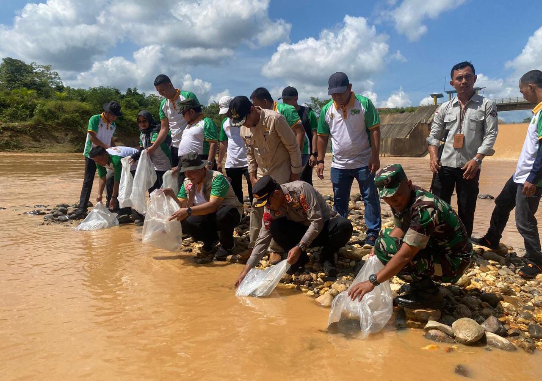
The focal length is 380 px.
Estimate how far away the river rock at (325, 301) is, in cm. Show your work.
Edges: (314, 299), (333, 299)
Actual span ≈ 15.3 cm
Apparent span = 333 - 314 = 19 px
Distance = focal length × actual span / apparent span = 380 × 15.3 / 19 = 306.0 cm
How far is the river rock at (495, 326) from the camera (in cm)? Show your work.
Edges: (488, 316), (504, 336)
Actual span ≈ 17.7 cm
Apparent span = √((504 - 488)² + (336 - 316)²) = 26 px
Distance = focal length × actual span / apparent span = 380 × 17.7 / 26 = 258.7 cm
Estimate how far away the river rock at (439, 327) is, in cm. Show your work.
Edges: (424, 326), (454, 333)
Actual span ≈ 20.9 cm
Apparent span = √((454 - 424)² + (333 - 326)²) = 31 px
Distance = focal length × actual span / apparent span = 380 × 20.9 / 31 = 256.2 cm
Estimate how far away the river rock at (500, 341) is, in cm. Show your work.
Edges: (485, 337), (516, 348)
Actual span ≈ 21.5 cm
Apparent span = √((516 - 485)² + (348 - 337)²) = 33 px
Distance = focal length × actual span / apparent span = 380 × 21.5 / 33 = 247.6 cm
